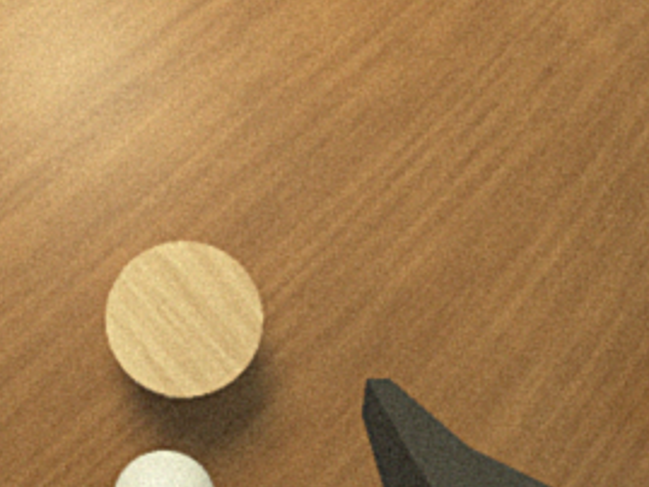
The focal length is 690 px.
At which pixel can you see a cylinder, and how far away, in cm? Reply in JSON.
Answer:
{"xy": [184, 319], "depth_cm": 17.7}

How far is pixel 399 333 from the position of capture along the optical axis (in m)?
0.215

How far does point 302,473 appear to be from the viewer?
0.198 m

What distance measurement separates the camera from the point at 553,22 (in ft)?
0.863

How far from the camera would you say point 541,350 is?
226 millimetres

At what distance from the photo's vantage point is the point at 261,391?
201 millimetres
